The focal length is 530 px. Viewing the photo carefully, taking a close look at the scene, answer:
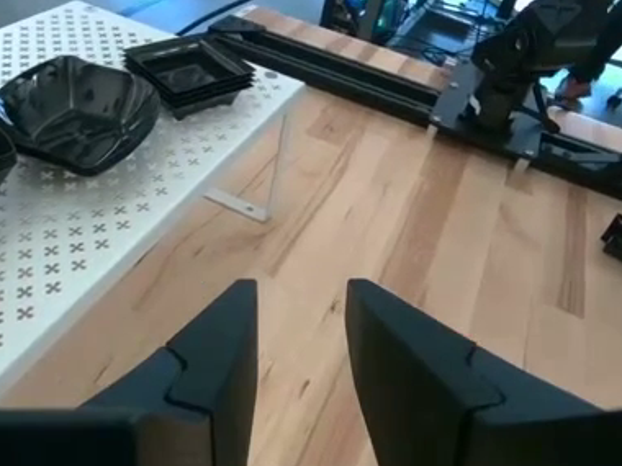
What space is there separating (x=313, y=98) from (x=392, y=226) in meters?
0.23

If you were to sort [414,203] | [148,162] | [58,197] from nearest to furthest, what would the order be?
[58,197], [148,162], [414,203]

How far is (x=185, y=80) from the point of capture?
326mm

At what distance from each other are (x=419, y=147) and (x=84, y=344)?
427mm

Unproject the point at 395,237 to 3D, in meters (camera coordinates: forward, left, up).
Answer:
(0.499, -0.076, -0.004)

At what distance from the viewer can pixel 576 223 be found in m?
0.58

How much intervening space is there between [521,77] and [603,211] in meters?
0.17

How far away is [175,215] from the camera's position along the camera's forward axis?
0.27m

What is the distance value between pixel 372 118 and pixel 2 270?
504 millimetres

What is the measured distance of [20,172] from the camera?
26.4 cm

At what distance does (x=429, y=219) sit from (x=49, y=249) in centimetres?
37.9

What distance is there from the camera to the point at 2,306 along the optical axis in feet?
0.67

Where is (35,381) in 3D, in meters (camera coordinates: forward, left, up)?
(0.325, 0.176, -0.096)

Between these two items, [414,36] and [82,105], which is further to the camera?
[414,36]

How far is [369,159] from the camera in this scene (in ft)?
1.92

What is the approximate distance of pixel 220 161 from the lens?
30.5 centimetres

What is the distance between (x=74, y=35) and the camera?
0.38 meters

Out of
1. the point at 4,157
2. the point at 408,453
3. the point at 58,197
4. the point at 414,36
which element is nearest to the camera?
the point at 408,453

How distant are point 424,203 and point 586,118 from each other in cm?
34.7

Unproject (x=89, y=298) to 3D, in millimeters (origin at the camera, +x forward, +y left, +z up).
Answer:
(224, 97, -29)

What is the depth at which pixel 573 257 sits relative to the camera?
533mm

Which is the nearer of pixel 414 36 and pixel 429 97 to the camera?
pixel 429 97
